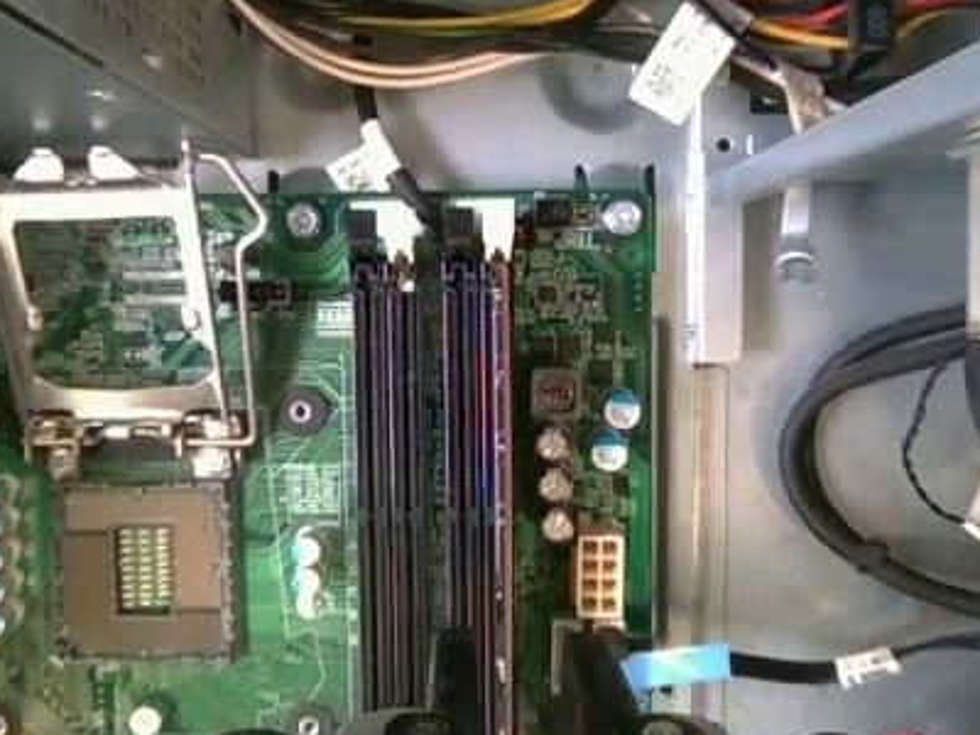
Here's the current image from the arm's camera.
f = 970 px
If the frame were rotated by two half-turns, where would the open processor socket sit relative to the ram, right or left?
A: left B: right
A
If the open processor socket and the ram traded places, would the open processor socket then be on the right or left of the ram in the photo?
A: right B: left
A
